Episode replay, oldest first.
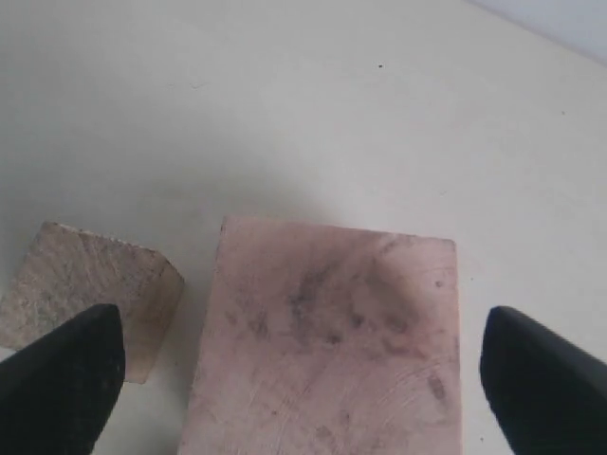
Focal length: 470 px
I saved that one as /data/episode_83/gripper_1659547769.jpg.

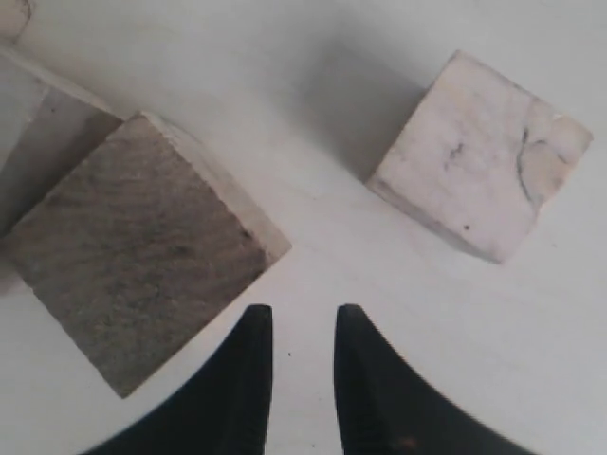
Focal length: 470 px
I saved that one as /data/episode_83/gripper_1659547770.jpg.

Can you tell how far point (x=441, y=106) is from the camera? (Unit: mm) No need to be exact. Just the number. 113
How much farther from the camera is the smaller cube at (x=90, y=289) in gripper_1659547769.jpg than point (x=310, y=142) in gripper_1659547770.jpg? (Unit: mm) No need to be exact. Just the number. 24
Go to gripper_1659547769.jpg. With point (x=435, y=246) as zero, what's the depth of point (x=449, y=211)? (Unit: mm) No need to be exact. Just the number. 92
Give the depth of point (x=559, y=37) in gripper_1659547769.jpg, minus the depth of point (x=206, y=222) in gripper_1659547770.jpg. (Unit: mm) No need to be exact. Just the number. 186
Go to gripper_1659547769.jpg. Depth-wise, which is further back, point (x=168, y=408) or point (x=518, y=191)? point (x=518, y=191)
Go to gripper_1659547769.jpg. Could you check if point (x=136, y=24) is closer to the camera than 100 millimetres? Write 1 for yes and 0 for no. 0
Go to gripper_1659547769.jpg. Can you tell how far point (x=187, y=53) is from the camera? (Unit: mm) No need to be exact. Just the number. 287
